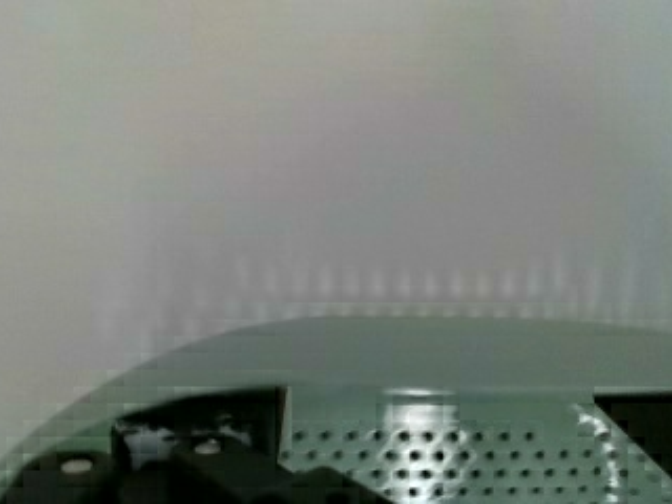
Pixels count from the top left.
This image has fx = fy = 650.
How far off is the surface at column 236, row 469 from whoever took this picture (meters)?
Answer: I'd estimate 0.09 m.
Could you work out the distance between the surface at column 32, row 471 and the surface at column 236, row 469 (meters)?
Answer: ~0.03 m
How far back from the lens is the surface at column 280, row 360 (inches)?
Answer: The depth is 7 in.
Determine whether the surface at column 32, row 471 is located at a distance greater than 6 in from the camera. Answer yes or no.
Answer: no
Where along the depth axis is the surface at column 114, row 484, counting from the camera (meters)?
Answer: It's about 0.09 m away.
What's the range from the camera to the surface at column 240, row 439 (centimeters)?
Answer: Close to 11 cm.
